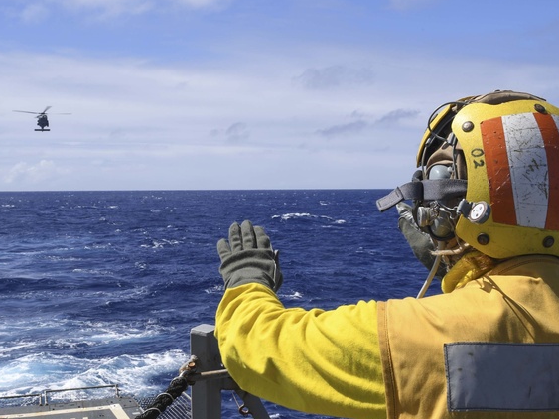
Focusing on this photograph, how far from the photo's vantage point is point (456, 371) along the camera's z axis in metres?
2.16

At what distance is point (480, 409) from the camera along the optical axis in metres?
2.18

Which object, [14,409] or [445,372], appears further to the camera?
[14,409]

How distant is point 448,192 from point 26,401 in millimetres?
27068

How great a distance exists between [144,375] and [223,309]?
29.3 meters

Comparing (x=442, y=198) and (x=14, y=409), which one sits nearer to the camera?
(x=442, y=198)

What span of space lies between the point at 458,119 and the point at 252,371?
1175mm

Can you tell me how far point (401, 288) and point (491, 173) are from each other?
51830 mm

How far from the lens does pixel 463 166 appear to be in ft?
8.68

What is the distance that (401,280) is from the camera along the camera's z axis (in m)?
57.9

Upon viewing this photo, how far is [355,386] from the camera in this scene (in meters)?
2.24

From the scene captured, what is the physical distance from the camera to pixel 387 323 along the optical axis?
2.20m

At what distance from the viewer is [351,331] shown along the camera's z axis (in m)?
2.23

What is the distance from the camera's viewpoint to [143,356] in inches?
1347

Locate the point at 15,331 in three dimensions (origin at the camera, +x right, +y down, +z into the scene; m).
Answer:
(-14.77, 6.81, 39.95)

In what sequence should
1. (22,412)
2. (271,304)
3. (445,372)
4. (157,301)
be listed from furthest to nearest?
(157,301) > (22,412) > (271,304) > (445,372)

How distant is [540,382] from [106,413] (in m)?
20.1

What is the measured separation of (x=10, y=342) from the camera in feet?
123

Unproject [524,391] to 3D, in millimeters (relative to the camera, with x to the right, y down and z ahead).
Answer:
(746, 555, 2217)

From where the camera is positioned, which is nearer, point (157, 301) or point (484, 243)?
point (484, 243)

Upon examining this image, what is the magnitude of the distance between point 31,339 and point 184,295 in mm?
17652

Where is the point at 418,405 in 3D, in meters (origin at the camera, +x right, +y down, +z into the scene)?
(0.42, 0.59, 2.19)

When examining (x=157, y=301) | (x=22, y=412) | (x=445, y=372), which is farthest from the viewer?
(x=157, y=301)
